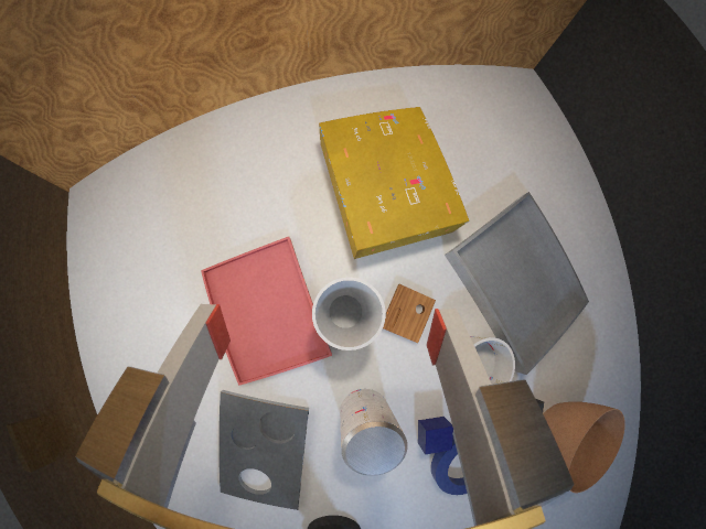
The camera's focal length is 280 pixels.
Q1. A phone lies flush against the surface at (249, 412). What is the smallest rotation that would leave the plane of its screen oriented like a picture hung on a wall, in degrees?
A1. ~90 degrees

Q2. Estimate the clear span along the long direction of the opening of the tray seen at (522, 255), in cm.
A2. ~21.2cm

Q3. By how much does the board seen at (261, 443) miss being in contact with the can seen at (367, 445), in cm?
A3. ~4.2cm

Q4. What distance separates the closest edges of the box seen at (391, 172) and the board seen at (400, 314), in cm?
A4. ~4.9cm

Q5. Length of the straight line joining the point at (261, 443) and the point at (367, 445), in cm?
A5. ~18.6cm

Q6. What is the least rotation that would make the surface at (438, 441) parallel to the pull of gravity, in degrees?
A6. ~90 degrees

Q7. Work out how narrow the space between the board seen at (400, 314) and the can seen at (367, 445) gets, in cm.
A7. ~8.2cm

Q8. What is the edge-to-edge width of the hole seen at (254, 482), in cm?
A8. ~5.1cm

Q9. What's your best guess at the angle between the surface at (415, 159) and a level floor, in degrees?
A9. ~0 degrees

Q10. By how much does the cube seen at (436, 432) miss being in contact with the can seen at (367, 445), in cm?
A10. ~4.8cm

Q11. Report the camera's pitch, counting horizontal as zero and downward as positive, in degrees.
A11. ~81 degrees

